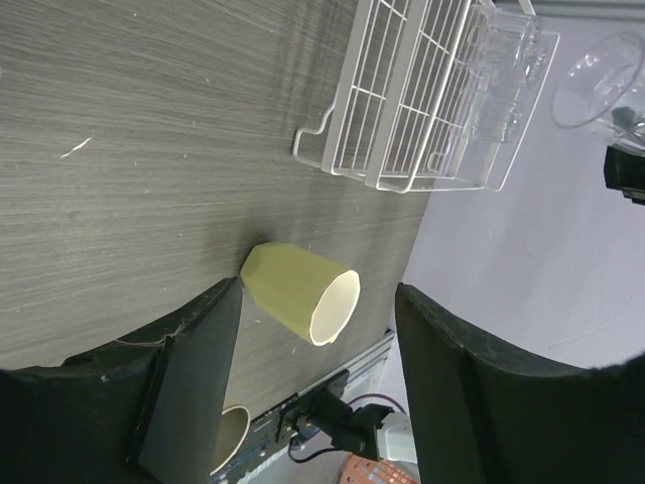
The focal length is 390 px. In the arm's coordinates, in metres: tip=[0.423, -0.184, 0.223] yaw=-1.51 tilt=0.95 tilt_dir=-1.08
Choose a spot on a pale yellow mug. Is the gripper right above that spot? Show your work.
Pale yellow mug: at (303, 287)
Spot straight below the gripper: (72, 168)
Error right in the image ≈ 0.132 m
Error up in the image ≈ -0.134 m
Image right, in the arm's axes = (cos(yaw), sin(yaw)) = (cos(-1.51), sin(-1.51)) = (0.061, -0.998)
Image up, in the arm's axes = (-sin(yaw), cos(yaw)) = (0.998, 0.061)
Move = error right · image right + error up · image up = 0.132 · (0.061, -0.998) + (-0.134) · (0.998, 0.061) = (-0.126, -0.140) m
New position = tip + move = (0.423, -0.184) + (-0.126, -0.140) = (0.297, -0.324) m
Length of the move = √((-0.126)² + (-0.140)²) = 0.188 m
Lined up (within 0.02 m)? 0.188 ≥ 0.02, so no
